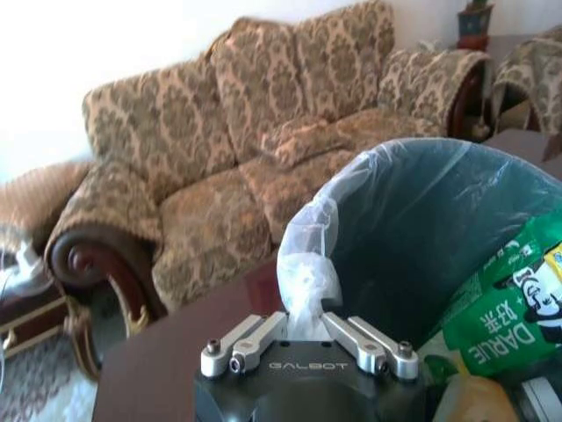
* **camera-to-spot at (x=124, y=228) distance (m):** 1.18
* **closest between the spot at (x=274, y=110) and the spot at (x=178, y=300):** spot at (x=178, y=300)
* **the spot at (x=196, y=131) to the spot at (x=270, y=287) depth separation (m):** 0.85
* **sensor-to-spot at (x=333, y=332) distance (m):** 0.16
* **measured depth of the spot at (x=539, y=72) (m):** 1.42
